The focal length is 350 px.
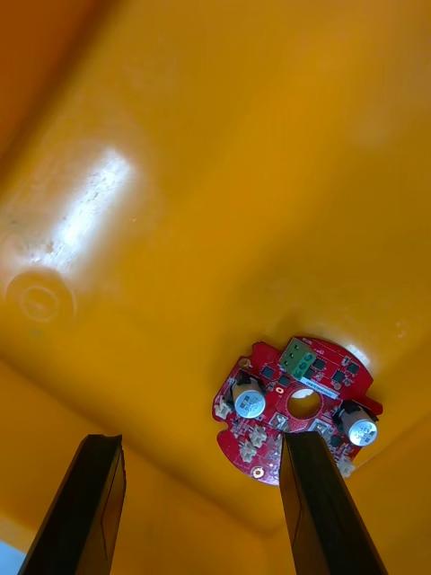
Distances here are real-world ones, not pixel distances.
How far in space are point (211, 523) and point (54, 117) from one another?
0.811 ft

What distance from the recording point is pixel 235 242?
17.3 centimetres

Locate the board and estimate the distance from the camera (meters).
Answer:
[295, 408], 0.197 meters

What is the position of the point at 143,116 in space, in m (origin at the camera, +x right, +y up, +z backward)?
(-0.028, 0.072, -0.156)

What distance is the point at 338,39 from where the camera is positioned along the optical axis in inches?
5.64

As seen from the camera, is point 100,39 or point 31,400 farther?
point 31,400

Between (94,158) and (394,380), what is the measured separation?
195 millimetres

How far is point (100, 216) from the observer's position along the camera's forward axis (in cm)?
17.1

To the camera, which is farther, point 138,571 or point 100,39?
point 138,571

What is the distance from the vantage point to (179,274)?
179 millimetres

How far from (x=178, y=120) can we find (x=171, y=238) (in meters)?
0.05

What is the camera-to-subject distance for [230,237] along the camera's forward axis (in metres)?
0.17

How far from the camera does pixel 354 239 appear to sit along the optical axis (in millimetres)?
170

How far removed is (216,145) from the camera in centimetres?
15.9

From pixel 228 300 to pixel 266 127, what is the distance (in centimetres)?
8.4

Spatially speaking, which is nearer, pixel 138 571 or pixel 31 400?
pixel 138 571

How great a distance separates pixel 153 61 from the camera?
14.8cm

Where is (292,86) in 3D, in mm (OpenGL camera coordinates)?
(37, 82, -150)
